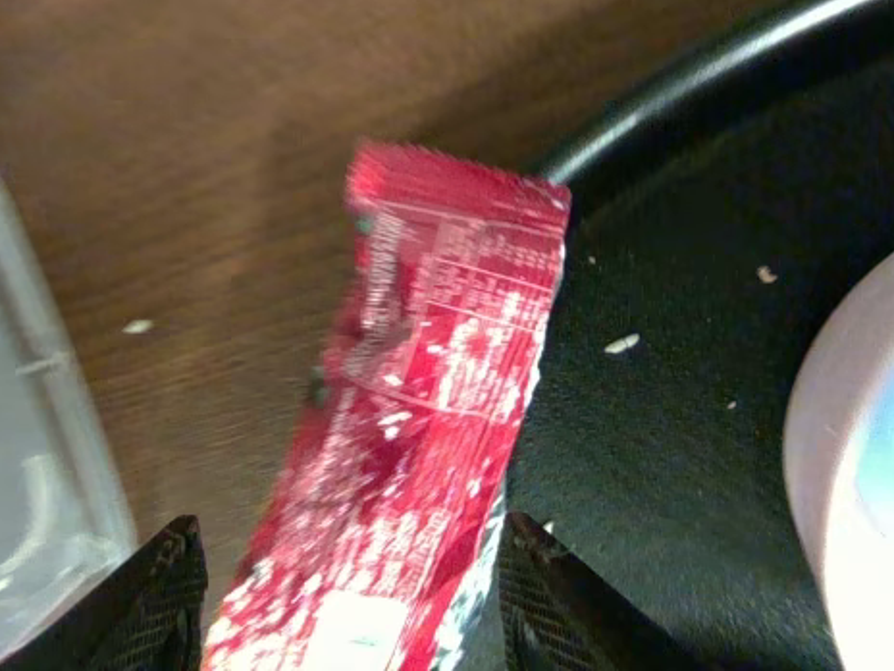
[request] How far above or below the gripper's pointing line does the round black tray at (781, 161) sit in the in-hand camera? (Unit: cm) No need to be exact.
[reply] Up: 5 centimeters.
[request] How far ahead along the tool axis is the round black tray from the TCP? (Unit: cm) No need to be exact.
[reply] About 6 centimeters.
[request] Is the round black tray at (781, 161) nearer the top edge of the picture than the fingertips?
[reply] Yes.
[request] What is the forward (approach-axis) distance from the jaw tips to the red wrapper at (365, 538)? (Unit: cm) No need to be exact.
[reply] About 2 centimeters.
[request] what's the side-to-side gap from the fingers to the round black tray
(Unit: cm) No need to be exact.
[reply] Right: 9 centimeters.
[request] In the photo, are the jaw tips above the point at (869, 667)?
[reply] Yes.
